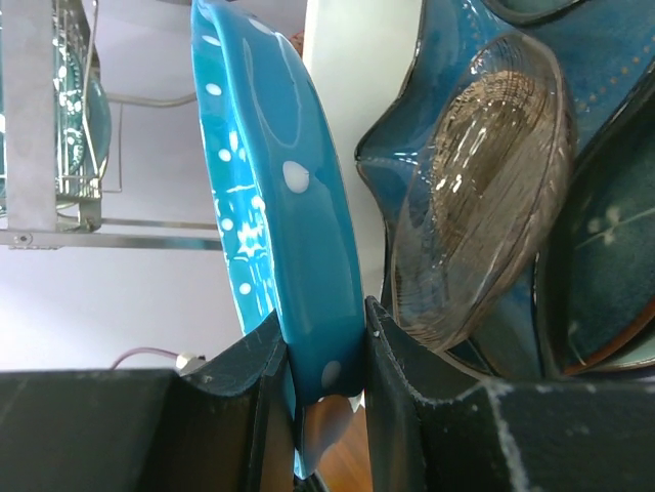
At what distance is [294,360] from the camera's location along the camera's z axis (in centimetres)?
10.1

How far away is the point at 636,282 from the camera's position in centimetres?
15.0

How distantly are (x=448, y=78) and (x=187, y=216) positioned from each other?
0.611m

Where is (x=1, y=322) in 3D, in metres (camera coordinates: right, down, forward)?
(-0.582, 0.122, 0.692)

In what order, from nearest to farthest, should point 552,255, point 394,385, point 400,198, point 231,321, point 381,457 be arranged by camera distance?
point 394,385
point 381,457
point 552,255
point 400,198
point 231,321

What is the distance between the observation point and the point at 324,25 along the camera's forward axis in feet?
0.952

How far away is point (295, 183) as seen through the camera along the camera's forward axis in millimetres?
100

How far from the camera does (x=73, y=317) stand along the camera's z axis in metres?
0.738

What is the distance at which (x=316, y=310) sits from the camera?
10.2 cm

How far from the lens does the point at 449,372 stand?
7.6cm

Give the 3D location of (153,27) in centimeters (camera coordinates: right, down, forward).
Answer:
(-30.2, -37.2, 65.7)

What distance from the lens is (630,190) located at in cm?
15.3

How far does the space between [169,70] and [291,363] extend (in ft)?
2.388

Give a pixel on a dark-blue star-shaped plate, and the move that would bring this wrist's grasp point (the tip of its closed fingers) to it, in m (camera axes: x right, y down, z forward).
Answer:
(409,133), offset (0.050, -0.095, 0.112)

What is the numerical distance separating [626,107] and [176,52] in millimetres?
726

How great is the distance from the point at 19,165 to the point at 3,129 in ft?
0.082

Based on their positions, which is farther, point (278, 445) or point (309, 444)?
point (309, 444)

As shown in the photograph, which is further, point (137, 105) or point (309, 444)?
point (137, 105)
